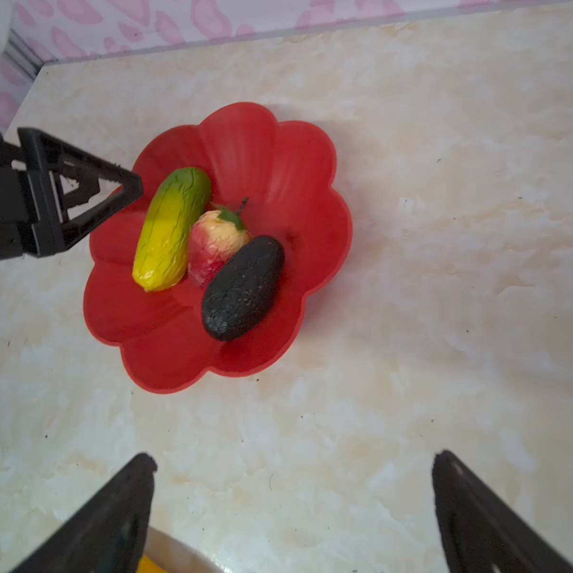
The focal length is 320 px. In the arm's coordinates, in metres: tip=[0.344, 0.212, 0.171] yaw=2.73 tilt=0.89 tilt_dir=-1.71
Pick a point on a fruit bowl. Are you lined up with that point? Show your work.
Fruit bowl: pixel (265, 160)
Spot straight below the gripper: (355, 440)
Gap right in the image ≈ -0.065 m
Gap up in the image ≈ 0.237 m
Image right, in the arm's axes = (cos(yaw), sin(yaw)) = (cos(2.73), sin(2.73)) = (-0.916, 0.400)
Image up, in the arm's axes = (-sin(yaw), cos(yaw)) = (-0.400, -0.916)
Move = gap right · image right + gap up · image up = -0.065 · (-0.916, 0.400) + 0.237 · (-0.400, -0.916) = (-0.035, -0.243) m
New position = tip + move = (0.344, 0.212) + (-0.035, -0.243) = (0.309, -0.031) m
Length of the move = √((-0.035)² + (-0.243)²) = 0.246 m
Lined up (within 0.02 m)? 0.246 ≥ 0.02, so no
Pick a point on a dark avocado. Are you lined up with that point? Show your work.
Dark avocado: pixel (240, 293)
Spot straight below the gripper: (355, 440)
Gap right in the image ≈ -0.075 m
Gap up in the image ≈ 0.099 m
Image right, in the arm's axes = (cos(yaw), sin(yaw)) = (cos(2.73), sin(2.73)) = (-0.916, 0.400)
Image up, in the arm's axes = (-sin(yaw), cos(yaw)) = (-0.400, -0.916)
Move = gap right · image right + gap up · image up = -0.075 · (-0.916, 0.400) + 0.099 · (-0.400, -0.916) = (0.029, -0.121) m
New position = tip + move = (0.344, 0.212) + (0.029, -0.121) = (0.373, 0.091) m
Length of the move = √(0.029² + (-0.121)²) = 0.124 m
Lined up (within 0.02 m)? 0.124 ≥ 0.02, so no
